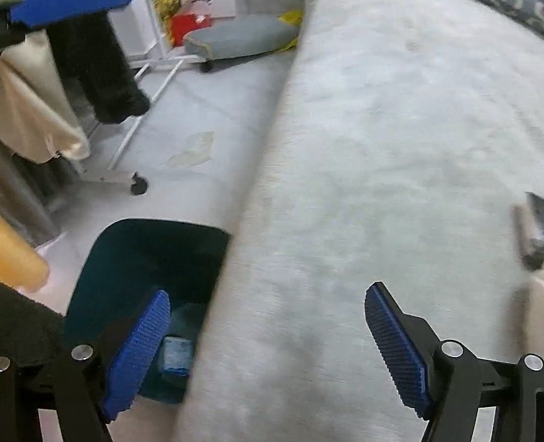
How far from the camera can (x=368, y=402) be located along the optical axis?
5.18 inches

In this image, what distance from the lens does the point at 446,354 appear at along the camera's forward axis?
0.069 metres

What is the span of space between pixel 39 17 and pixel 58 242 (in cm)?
82.4

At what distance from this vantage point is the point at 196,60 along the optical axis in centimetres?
113.7

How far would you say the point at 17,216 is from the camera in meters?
0.596

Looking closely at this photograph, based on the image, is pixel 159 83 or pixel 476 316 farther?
pixel 159 83

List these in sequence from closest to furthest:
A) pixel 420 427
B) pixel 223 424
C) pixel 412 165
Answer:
pixel 420 427
pixel 223 424
pixel 412 165

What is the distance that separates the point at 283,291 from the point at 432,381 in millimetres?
120

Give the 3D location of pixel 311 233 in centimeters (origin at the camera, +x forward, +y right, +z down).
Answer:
(20.0, 2.5, 0.8)

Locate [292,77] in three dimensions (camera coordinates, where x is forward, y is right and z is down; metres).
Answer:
(0.357, 0.026, -0.177)

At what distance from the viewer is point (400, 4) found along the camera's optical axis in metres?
0.472

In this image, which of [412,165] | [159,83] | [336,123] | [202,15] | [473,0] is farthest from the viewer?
[202,15]

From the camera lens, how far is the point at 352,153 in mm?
237

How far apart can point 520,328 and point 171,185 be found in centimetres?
81.7

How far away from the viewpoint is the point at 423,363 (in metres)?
0.069

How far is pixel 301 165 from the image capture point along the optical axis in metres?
0.243

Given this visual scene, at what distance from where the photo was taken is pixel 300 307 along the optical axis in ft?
0.557

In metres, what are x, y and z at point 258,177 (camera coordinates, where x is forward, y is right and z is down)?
(0.266, -0.011, -0.037)

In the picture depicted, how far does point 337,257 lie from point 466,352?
0.118 metres

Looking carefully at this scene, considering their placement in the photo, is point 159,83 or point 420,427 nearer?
point 420,427

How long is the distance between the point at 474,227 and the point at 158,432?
2.036 feet

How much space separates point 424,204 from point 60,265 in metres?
0.839

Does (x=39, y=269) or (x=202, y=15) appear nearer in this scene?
(x=39, y=269)
